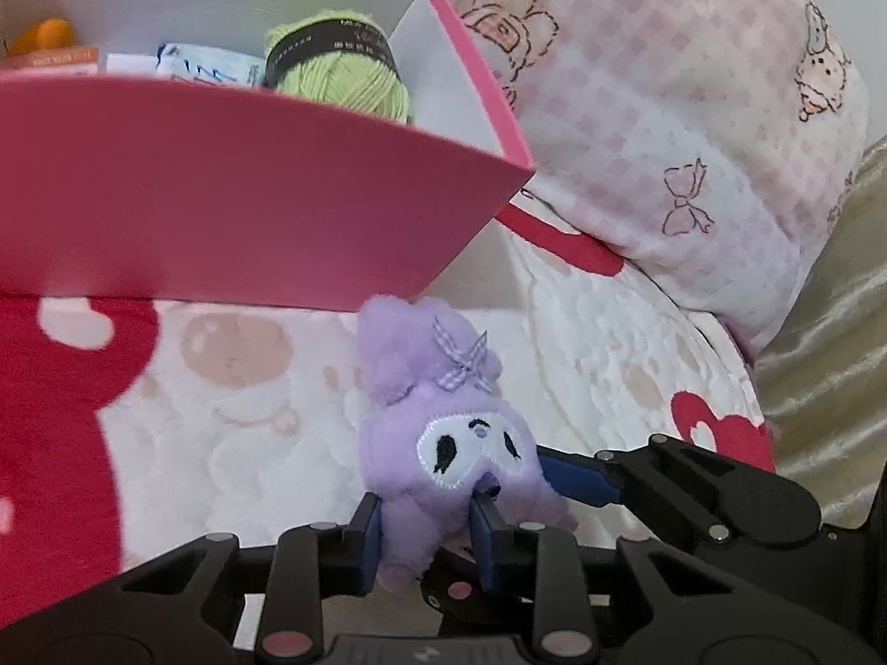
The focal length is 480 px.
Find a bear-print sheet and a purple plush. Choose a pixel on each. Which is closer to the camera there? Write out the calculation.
Bear-print sheet: at (79, 439), depth ≈ 13.9 cm
Purple plush: at (441, 439), depth ≈ 16.0 cm
Depths: 13.9 < 16.0
Closer to the camera: bear-print sheet
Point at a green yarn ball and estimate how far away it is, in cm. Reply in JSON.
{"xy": [345, 79], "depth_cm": 19.6}
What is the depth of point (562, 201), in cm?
35.1
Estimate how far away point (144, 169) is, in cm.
11.4
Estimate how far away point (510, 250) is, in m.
0.300
